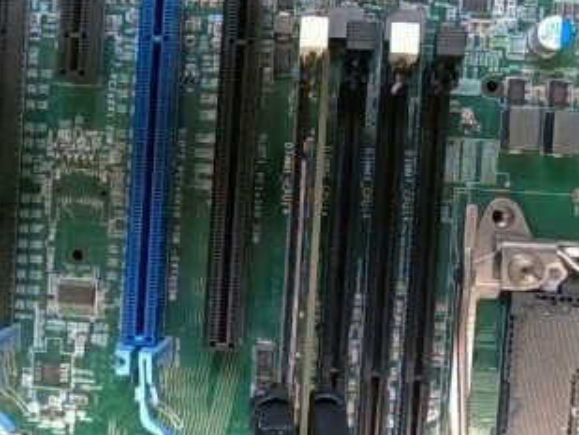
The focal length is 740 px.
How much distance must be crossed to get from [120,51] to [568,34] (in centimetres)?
11.1

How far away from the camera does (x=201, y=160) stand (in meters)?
0.188

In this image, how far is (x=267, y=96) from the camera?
0.187 meters

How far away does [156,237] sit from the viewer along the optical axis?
0.593 ft

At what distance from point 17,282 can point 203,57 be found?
76 millimetres

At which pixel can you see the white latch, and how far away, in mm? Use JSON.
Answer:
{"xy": [310, 34], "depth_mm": 169}

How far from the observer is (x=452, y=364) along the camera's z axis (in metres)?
0.188

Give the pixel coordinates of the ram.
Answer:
(310,240)

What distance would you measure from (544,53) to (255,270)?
0.293 ft

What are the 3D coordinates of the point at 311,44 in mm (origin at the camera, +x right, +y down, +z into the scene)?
(5, -40, 169)

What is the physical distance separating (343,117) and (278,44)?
0.99 inches

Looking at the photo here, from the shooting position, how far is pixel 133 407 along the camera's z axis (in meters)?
0.191

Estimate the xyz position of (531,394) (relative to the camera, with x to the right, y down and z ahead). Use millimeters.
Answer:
(60, 44, 188)

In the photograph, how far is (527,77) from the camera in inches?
7.36

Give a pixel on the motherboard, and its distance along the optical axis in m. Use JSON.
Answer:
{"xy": [70, 240], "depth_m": 0.189}

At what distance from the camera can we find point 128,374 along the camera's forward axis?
17.5 centimetres

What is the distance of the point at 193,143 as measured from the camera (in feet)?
0.617
